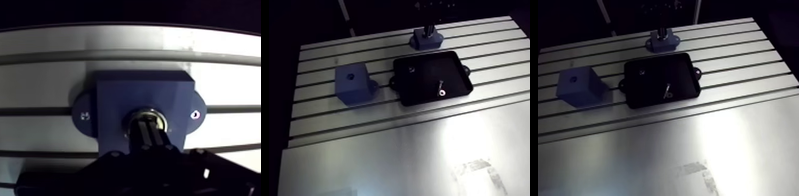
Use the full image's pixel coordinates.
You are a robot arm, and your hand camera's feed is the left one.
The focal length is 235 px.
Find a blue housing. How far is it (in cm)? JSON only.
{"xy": [110, 95], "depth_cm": 17.3}
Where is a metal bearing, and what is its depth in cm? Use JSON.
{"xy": [147, 112], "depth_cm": 17.5}
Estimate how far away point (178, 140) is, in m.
0.19
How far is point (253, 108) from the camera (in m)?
0.21
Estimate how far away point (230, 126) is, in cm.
21.4
